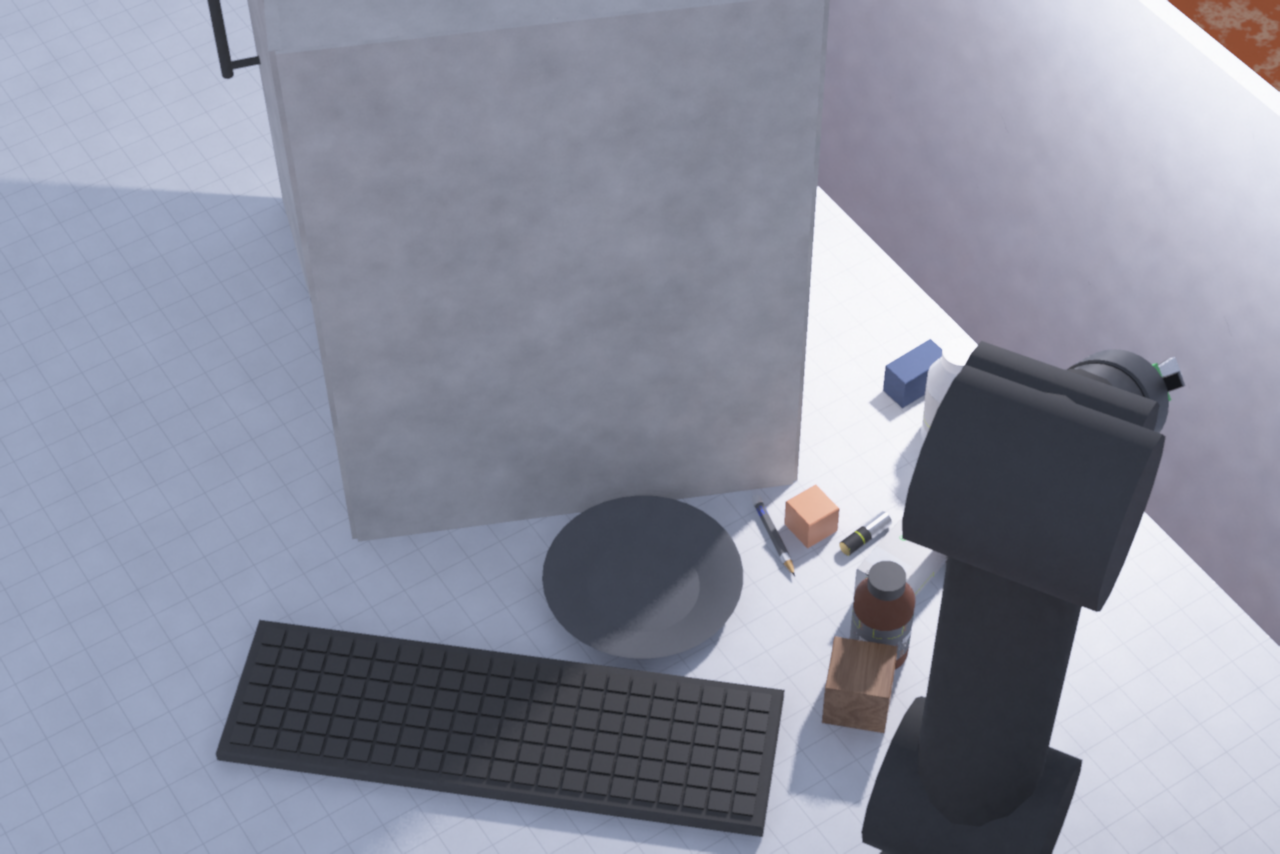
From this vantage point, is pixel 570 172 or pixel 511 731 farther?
pixel 511 731

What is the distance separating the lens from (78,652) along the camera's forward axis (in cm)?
193.1

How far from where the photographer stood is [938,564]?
196.6cm

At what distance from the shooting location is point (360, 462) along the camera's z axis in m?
1.922

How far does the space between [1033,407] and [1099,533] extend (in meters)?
0.082

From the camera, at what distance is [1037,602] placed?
1.368 metres

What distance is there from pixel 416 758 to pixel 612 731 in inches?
6.09

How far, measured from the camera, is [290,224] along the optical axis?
221.8 centimetres

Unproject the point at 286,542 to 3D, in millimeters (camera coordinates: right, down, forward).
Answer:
(-300, 98, 2001)

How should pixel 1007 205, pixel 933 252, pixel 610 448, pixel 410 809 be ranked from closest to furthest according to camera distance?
pixel 410 809 < pixel 610 448 < pixel 1007 205 < pixel 933 252

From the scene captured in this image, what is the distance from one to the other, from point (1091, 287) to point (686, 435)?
661 millimetres

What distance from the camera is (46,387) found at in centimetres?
211.5

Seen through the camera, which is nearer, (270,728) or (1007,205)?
(270,728)

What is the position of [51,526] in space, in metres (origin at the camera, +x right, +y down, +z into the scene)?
(-0.502, 0.085, 2.015)

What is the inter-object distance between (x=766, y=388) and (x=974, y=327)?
812 mm

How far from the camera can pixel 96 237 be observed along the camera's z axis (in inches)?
87.97

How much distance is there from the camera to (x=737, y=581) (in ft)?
6.390
